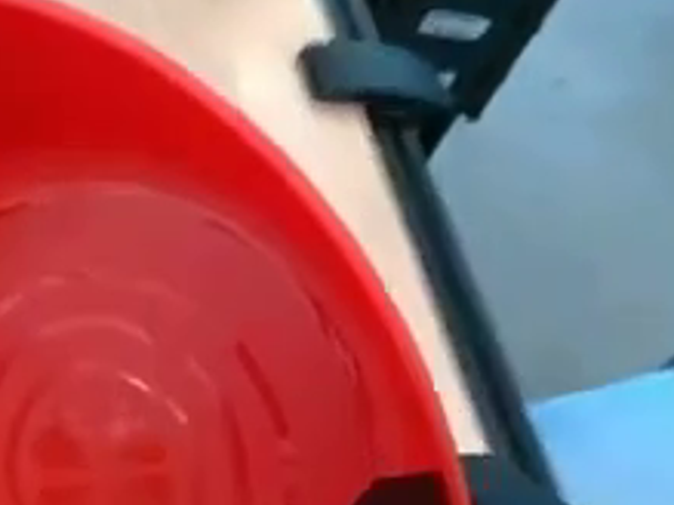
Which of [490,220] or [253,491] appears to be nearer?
[253,491]

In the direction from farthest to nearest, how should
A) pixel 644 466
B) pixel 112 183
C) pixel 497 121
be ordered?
1. pixel 497 121
2. pixel 644 466
3. pixel 112 183

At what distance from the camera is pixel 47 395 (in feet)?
0.455

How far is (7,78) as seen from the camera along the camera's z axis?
0.117m

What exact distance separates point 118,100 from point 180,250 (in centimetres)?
2.5

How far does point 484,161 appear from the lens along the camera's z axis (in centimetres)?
176.4

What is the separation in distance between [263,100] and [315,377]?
230 millimetres

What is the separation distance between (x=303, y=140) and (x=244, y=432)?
0.711ft

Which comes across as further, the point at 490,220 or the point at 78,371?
the point at 490,220

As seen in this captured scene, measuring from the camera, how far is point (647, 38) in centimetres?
227.9

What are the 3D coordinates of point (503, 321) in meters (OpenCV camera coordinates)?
(0.253, 0.107, 1.513)

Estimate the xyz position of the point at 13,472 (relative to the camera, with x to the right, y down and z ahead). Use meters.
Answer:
(-0.046, 0.031, 0.140)

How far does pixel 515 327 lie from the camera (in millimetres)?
1517

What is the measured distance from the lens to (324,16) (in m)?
0.392

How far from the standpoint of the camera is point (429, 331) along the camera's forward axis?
0.306 meters

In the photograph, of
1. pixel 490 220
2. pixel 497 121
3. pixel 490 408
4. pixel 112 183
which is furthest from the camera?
pixel 497 121

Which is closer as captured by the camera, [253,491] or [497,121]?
[253,491]

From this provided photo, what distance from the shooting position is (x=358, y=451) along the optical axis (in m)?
0.125

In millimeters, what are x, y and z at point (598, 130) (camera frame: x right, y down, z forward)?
(510, -235, 1958)

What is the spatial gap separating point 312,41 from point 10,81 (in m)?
0.258

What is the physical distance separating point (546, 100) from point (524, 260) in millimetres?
466

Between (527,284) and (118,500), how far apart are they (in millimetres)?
1491

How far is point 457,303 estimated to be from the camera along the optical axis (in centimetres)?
31.8
